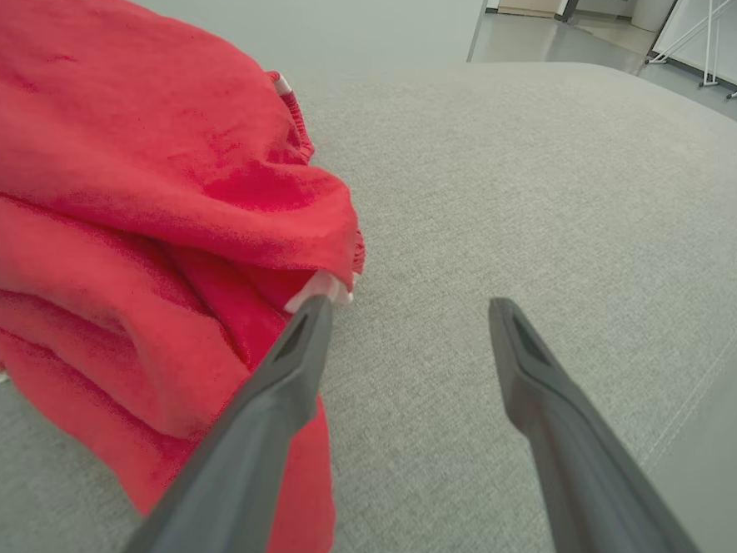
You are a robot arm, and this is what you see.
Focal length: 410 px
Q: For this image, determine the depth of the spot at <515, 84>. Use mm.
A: 520 mm
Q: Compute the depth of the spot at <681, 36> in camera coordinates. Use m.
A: 2.548 m
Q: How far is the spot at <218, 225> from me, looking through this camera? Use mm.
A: 131 mm
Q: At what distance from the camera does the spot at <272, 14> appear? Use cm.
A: 68.0 cm
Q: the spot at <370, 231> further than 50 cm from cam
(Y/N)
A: N
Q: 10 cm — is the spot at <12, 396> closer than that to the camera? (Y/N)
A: N
